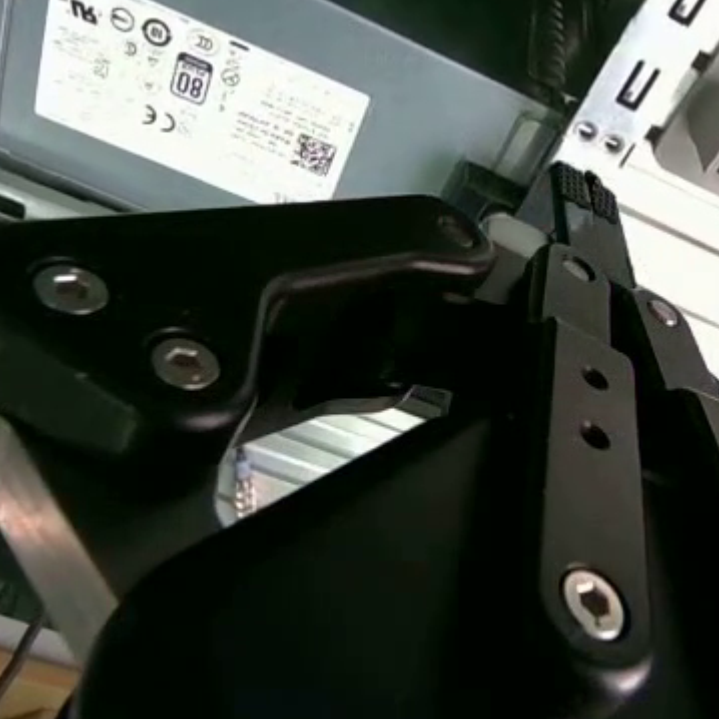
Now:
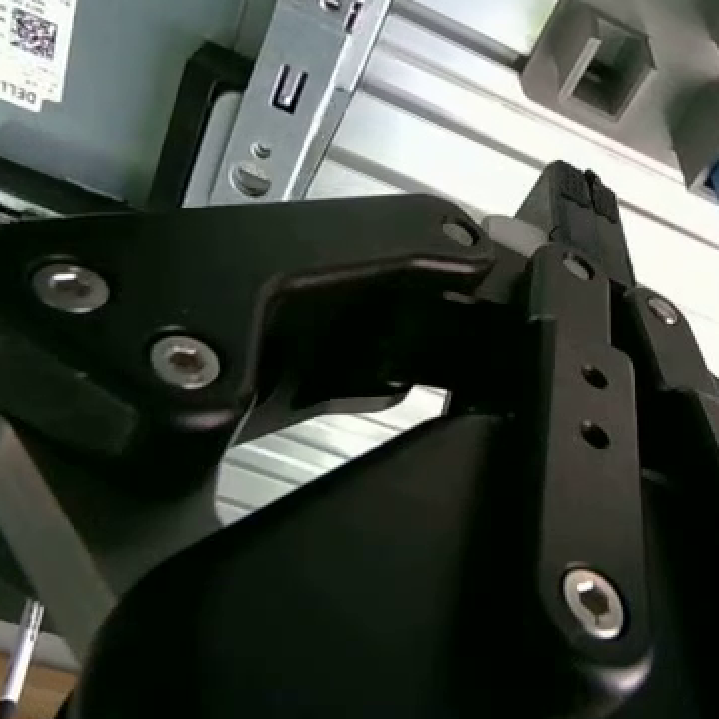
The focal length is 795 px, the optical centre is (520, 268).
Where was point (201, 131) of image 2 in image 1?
hidden
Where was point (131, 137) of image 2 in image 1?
hidden
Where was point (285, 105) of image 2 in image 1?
hidden
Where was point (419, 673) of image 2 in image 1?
on the gripper
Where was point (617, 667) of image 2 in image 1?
on the gripper
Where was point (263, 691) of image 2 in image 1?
on the gripper
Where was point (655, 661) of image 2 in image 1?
on the gripper
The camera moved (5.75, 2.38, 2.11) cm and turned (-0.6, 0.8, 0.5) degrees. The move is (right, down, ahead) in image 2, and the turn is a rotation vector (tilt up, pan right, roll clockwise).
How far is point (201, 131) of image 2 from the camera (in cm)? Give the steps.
Match in image 1: hidden, so can't triangulate
Estimated depth ≈ 18.6 cm
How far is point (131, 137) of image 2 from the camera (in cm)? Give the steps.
Match in image 1: hidden, so can't triangulate
Estimated depth ≈ 20.0 cm
